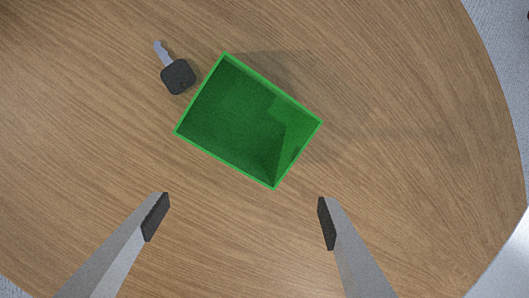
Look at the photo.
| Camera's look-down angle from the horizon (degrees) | 68 |
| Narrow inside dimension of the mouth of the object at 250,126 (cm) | 5.1 |
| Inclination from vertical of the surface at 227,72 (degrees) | 90 |
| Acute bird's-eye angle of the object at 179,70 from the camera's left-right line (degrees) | 59 |
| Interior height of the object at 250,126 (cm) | 4.3 |
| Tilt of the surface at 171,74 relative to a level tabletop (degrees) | 0 |
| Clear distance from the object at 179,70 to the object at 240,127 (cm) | 0.4 |
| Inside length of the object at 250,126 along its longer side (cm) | 6.9 |
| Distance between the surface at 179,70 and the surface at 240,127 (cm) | 6.1 |
